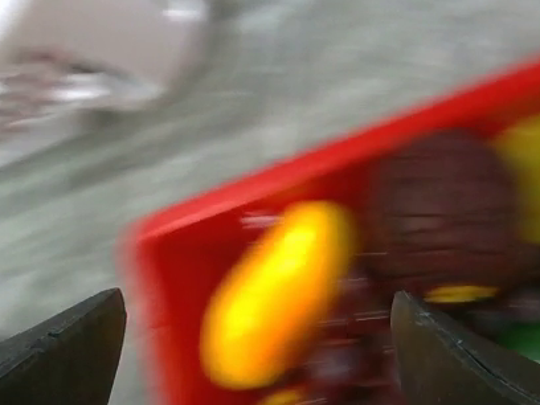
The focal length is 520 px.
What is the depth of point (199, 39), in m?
0.35
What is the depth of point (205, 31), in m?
0.36
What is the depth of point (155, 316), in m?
0.27
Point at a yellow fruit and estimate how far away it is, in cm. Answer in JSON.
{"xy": [273, 297], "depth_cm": 26.4}
